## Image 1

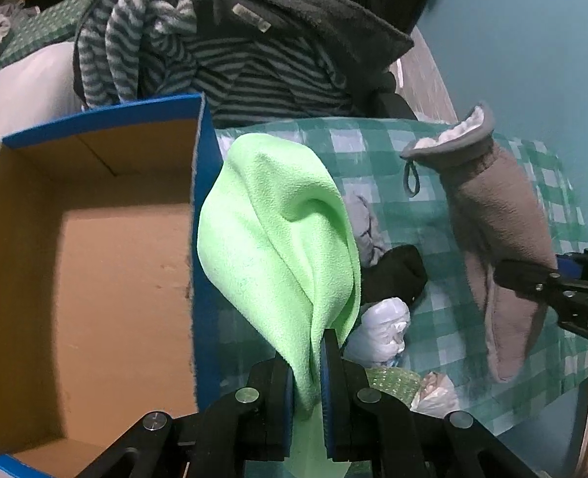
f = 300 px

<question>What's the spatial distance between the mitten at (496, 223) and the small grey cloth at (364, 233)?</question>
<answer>Around 0.110 metres, point to point.</answer>
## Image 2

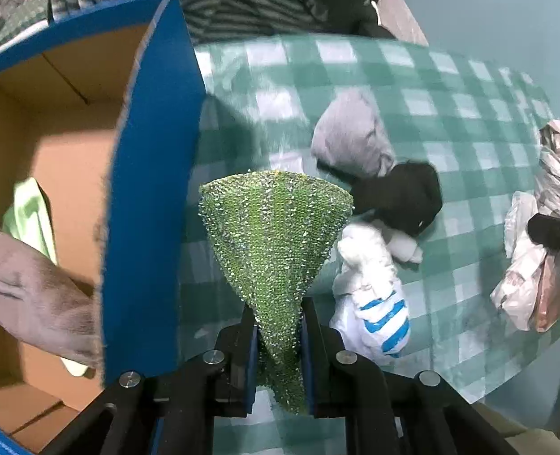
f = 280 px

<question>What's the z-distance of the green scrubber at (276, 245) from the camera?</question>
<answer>The depth is 0.092 metres.</answer>
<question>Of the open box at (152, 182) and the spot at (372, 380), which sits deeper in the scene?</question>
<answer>That would be the open box at (152, 182).</answer>
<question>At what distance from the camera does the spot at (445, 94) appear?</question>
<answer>I'd say 0.233 metres.</answer>
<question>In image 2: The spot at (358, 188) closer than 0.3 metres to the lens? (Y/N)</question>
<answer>Y</answer>
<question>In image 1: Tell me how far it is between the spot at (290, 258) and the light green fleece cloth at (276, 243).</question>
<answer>My estimate is 0.008 metres.</answer>
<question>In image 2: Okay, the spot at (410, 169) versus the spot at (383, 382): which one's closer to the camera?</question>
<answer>Looks like the spot at (383, 382).</answer>
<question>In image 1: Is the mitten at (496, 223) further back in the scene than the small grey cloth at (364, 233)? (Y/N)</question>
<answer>N</answer>
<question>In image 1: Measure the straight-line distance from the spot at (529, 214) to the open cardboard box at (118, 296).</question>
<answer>Somewhere around 0.343 metres.</answer>
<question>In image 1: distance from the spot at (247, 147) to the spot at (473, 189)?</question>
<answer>roughly 0.131 metres</answer>
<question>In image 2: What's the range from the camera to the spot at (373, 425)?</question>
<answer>0.049 metres from the camera.</answer>
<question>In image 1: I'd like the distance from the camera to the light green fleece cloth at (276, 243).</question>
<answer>Depth: 0.116 metres.</answer>
